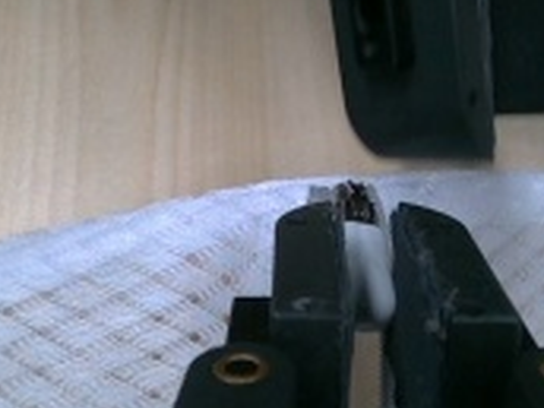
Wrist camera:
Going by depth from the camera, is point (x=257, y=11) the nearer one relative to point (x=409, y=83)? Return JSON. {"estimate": false}
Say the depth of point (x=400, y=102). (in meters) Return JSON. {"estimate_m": 0.135}
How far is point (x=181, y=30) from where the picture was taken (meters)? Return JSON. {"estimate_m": 0.183}
